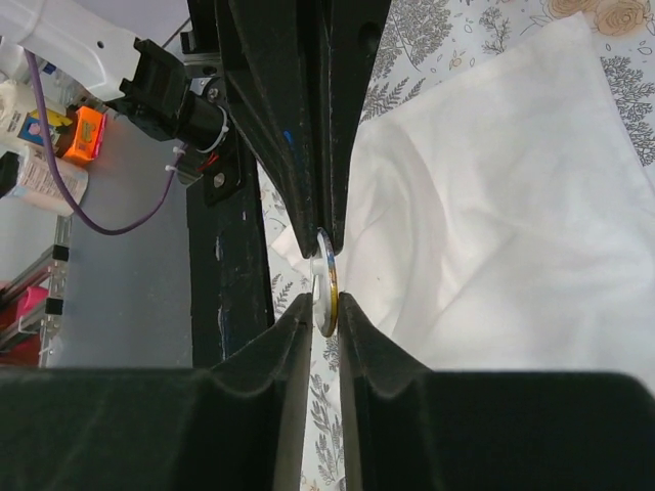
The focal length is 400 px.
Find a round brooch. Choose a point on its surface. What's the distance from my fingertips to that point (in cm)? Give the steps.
Where the fingertips would meet: at (324, 301), depth ≈ 14.9 cm
Round brooch: at (326, 274), depth ≈ 14.3 cm
Forward = object depth − fingertip depth = 14.3 − 14.9 = -0.6 cm
Right of the fingertips ≈ 0.1 cm
Down from the fingertips ≈ -1.0 cm
Total distance = √(forward² + right² + down²) = √((-0.6)² + 0.1² + (-1.0)²) = 1.2 cm
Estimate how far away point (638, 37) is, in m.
0.266
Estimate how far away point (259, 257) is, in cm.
43.7
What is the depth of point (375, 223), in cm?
33.6
